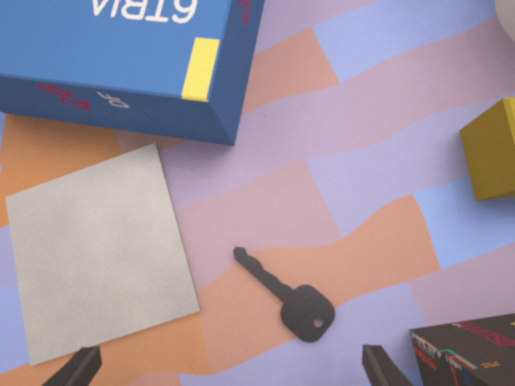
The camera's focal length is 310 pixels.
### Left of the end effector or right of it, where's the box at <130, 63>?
Left, I think.

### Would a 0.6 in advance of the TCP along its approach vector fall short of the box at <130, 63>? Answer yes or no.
Yes

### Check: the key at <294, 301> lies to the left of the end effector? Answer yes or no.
No

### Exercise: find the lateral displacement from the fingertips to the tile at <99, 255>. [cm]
6.6 cm left, roughly.

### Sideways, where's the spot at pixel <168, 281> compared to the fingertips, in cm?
From here, 3.2 cm left.

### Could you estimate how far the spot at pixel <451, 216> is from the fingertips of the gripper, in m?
0.105 m.

